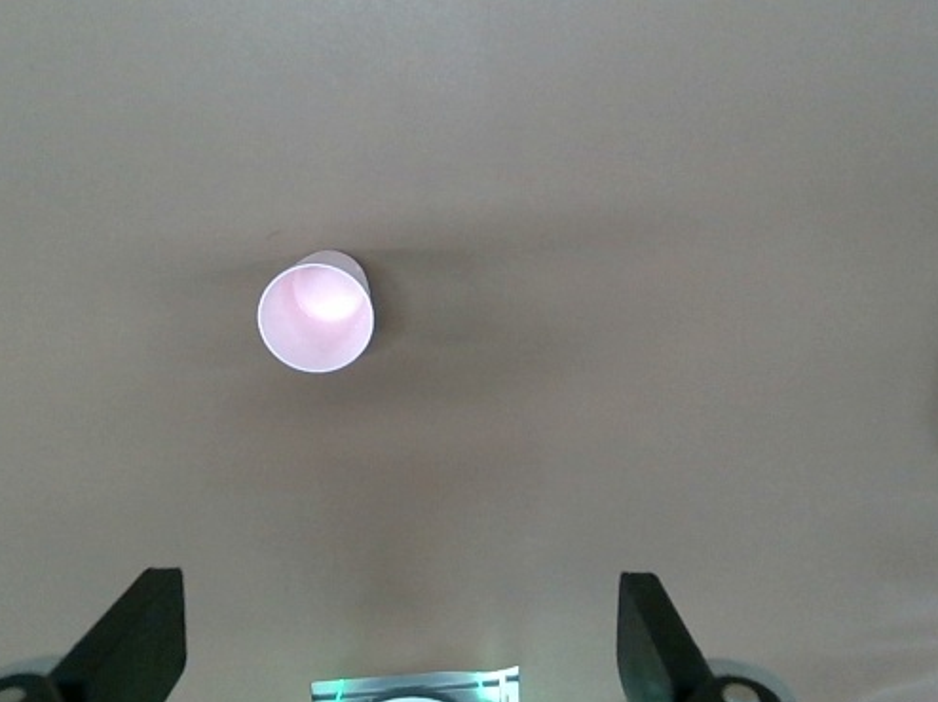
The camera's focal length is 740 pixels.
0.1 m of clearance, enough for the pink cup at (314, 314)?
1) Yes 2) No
1)
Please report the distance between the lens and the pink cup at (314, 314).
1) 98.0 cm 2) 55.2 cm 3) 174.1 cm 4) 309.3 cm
2)
